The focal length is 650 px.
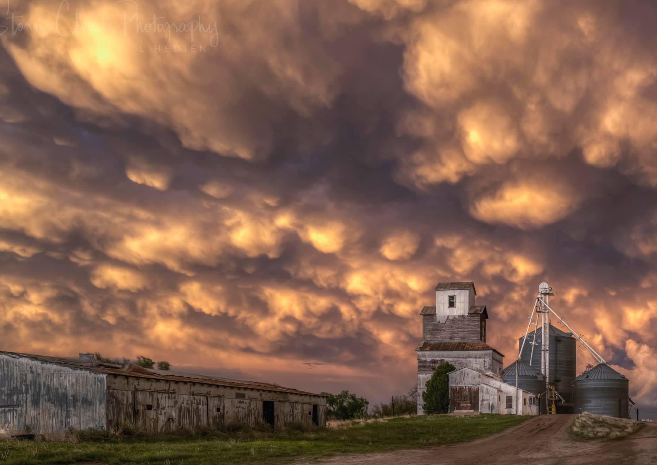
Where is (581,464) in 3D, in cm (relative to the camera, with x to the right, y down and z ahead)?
(890, 815, 2272)

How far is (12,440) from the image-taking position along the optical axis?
85.5 ft

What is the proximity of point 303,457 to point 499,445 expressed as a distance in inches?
443

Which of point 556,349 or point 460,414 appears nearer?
point 460,414

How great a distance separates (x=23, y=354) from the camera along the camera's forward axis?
31.6m

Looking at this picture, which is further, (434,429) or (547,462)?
(434,429)

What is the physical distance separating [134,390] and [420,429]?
18494mm

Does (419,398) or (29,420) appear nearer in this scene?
(29,420)

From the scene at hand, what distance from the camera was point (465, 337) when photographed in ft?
243

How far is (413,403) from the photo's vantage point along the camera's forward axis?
250 feet

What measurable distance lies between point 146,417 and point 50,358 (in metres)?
6.09

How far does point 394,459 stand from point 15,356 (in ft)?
62.6

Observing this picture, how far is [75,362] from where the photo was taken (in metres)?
33.5

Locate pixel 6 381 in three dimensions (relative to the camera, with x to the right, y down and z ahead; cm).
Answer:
(-1543, 714, 3144)

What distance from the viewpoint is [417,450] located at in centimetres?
2856

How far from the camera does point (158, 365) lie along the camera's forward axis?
207 ft

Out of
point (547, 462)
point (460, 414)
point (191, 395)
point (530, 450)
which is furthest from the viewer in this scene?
point (460, 414)

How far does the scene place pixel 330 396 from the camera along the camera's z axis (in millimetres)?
70556

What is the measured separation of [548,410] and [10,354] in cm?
5479

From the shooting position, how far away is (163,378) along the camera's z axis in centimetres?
3301

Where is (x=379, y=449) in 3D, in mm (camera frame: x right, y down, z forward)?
(2217, 9443, 28210)

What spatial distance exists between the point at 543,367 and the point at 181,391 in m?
50.1

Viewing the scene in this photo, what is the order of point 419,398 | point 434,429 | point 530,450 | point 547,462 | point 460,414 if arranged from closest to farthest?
1. point 547,462
2. point 530,450
3. point 434,429
4. point 460,414
5. point 419,398
